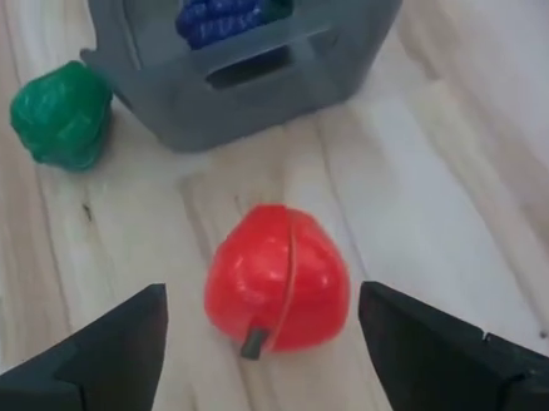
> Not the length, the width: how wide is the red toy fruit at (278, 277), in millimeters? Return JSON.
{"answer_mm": 56}
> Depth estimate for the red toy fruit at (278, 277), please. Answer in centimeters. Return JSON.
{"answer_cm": 14.9}
